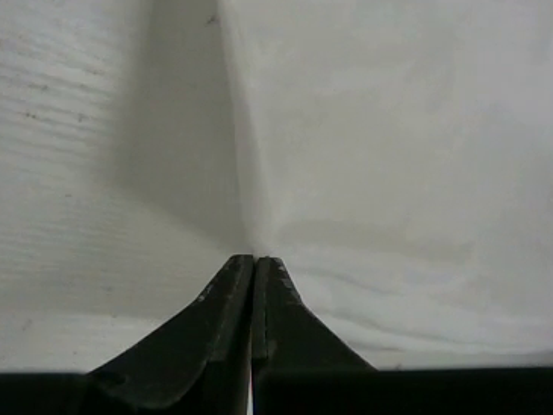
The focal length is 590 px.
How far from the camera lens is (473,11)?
0.319 metres

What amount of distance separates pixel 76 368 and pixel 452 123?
0.718 ft

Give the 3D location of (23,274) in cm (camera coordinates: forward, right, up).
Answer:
(19.2, -8.3, -2.2)

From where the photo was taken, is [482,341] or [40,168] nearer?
[40,168]

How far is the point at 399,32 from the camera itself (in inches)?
11.29

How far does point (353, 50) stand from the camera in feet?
0.886

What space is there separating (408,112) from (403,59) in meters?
0.026

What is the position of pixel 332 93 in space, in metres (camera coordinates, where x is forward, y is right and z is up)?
(0.264, 0.025, 0.051)

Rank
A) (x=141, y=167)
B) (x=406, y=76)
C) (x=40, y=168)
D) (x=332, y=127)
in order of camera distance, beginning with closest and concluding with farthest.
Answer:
(x=40, y=168) < (x=141, y=167) < (x=332, y=127) < (x=406, y=76)

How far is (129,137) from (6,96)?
4.3cm

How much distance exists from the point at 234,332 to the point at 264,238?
151 mm

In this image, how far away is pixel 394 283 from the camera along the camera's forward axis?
0.958 ft

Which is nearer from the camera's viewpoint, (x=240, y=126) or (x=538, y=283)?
(x=240, y=126)

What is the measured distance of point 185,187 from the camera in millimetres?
225

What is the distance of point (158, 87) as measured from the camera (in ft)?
0.710

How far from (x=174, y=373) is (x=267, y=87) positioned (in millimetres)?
183

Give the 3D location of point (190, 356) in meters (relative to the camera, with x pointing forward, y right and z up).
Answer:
(0.083, -0.012, -0.021)

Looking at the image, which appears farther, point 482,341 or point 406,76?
point 482,341

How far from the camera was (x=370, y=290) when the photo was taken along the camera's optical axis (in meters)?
0.283

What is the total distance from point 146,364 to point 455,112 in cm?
26.8

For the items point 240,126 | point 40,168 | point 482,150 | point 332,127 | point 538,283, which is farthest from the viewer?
point 538,283

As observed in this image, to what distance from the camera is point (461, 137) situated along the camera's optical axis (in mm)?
316

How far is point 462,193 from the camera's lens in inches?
12.55
